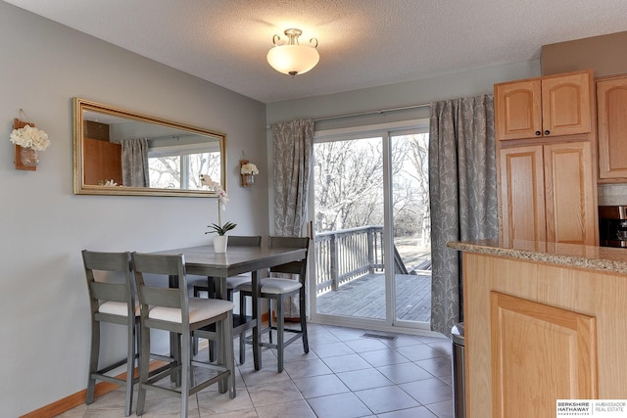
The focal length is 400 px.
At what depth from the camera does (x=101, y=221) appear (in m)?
2.85

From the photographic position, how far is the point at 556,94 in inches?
114

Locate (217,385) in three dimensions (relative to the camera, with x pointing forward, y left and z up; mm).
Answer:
(2873, 691, -1277)

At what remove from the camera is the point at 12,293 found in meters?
2.35

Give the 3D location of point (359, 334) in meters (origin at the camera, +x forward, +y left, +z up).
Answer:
(4.05, -0.46, -1.28)

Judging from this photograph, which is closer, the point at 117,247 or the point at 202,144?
the point at 117,247

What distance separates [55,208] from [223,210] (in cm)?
165

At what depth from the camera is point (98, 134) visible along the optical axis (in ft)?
9.34

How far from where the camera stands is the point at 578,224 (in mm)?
2834

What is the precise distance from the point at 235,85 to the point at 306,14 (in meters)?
1.66

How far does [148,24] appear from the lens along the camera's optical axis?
8.81 ft

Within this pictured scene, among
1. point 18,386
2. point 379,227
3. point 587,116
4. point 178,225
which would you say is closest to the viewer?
point 18,386

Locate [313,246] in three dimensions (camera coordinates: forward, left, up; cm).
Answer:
(452, 1, -42)

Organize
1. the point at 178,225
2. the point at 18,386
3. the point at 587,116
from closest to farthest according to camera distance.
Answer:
the point at 18,386
the point at 587,116
the point at 178,225

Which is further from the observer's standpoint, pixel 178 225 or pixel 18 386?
pixel 178 225

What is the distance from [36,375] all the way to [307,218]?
277 cm

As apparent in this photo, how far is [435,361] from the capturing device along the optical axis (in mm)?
3277

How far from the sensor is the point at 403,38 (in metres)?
2.98

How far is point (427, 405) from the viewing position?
2555 millimetres

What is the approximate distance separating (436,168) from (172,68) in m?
2.57

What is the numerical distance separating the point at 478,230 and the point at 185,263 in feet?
8.32

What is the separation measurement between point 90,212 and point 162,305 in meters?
0.94

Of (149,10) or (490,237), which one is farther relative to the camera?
(490,237)
